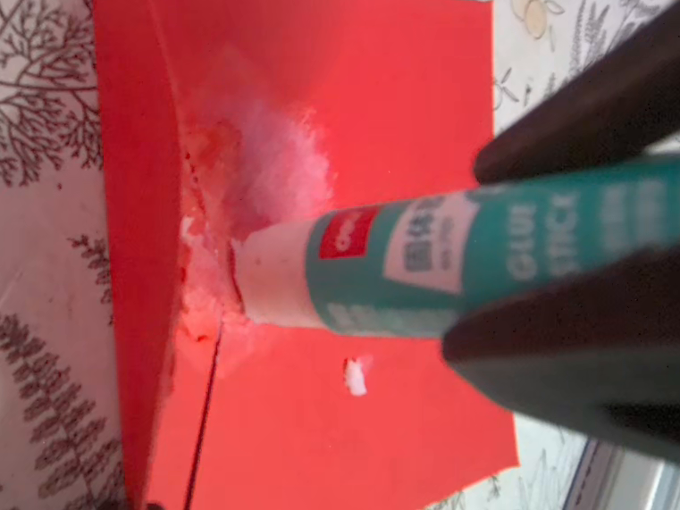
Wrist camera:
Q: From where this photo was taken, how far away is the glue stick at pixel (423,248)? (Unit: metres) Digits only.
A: 0.076
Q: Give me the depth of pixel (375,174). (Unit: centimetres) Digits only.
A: 13.3
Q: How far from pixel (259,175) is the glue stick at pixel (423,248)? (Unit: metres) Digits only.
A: 0.043
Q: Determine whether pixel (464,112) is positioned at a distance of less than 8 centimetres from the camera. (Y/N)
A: N
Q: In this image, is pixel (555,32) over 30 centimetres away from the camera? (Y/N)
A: N
